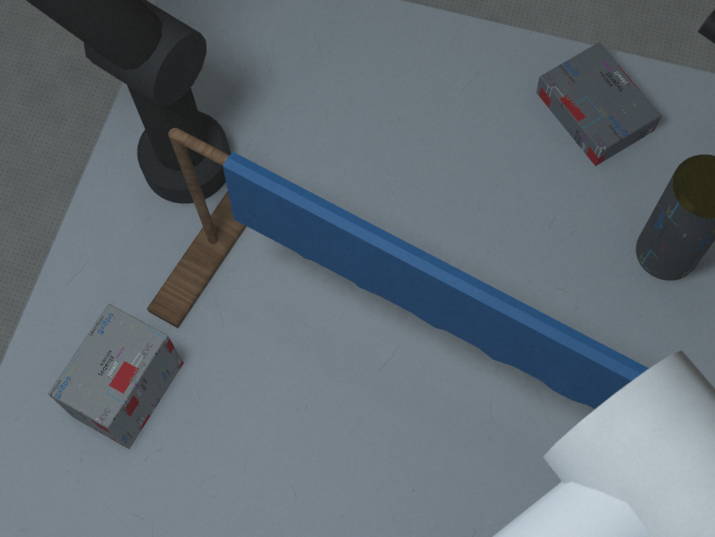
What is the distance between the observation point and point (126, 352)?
0.823 metres

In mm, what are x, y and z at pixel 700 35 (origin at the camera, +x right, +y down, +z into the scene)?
(631, -429, 1991)

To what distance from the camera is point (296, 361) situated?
89.5 cm

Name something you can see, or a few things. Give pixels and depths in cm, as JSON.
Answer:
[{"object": "box", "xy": [117, 376], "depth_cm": 81.6}]

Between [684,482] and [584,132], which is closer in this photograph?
[684,482]

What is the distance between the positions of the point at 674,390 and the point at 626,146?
61.7 cm

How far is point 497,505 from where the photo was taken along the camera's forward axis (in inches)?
33.38

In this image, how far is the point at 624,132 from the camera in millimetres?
936

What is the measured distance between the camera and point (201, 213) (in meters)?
0.865

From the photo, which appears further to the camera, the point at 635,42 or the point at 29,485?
the point at 635,42

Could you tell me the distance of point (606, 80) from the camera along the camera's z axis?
37.62 inches

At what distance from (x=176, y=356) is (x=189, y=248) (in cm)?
10.2

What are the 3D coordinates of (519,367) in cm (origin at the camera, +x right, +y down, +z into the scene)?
(11.4, 6.9, 75.8)

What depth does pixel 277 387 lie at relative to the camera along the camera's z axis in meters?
0.887

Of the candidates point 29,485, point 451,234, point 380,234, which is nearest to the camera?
point 380,234

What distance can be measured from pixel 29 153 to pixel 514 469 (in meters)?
1.336

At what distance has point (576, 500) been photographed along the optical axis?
1.243 ft

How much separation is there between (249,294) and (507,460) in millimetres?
254
